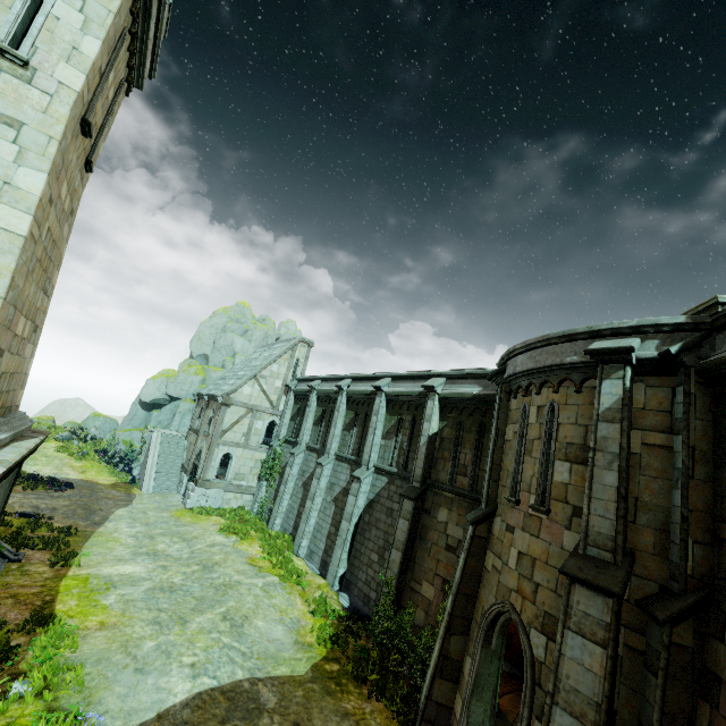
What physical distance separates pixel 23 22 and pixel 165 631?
1403 centimetres

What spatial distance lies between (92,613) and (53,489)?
15.5m

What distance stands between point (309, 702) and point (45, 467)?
87.6ft

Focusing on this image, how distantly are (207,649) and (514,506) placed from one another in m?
9.19

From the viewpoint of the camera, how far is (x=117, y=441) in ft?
117

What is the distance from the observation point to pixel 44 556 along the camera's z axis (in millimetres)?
13672

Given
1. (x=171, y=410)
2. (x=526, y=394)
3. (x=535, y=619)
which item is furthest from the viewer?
(x=171, y=410)

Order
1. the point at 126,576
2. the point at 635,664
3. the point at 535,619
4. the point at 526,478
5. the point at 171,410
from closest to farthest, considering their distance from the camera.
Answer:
the point at 635,664 → the point at 535,619 → the point at 526,478 → the point at 126,576 → the point at 171,410

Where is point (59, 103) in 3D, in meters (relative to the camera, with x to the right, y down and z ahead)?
(-5.31, -4.54, 6.36)

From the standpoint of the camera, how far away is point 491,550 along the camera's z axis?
32.1 ft

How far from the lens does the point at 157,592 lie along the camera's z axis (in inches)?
480

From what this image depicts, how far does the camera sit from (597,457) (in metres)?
7.29

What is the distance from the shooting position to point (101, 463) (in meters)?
29.5

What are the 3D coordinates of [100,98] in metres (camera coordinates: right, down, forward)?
(-5.69, -5.74, 7.87)

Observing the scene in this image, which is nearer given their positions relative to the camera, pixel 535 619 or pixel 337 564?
pixel 535 619

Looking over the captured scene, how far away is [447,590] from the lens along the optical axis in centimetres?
1218

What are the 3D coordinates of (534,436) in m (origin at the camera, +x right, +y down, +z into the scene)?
(4.32, 1.84, 9.12)

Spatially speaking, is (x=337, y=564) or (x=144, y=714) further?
(x=337, y=564)

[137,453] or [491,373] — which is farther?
[137,453]

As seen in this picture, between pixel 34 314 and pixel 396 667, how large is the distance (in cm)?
1414

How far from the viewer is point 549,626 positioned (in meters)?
7.32

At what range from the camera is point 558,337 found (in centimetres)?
878

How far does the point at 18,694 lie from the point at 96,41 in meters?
13.0
